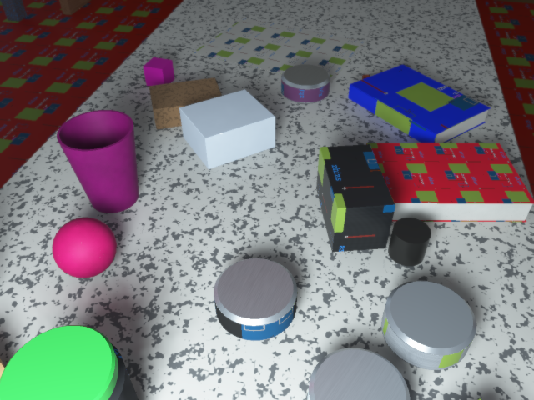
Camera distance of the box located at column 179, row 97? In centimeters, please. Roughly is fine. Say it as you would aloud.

seventy-seven centimetres

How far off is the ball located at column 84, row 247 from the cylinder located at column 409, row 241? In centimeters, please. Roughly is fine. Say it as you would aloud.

thirty-five centimetres

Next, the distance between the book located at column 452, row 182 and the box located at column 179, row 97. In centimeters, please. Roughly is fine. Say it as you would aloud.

forty-three centimetres

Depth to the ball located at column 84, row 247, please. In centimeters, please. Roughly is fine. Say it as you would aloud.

fifty centimetres

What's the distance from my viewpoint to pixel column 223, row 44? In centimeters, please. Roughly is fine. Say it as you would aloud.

one hundred one centimetres

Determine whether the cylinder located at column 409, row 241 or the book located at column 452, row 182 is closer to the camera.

the cylinder

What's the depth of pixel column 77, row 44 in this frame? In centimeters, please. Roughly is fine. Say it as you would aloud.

two hundred fifty-four centimetres

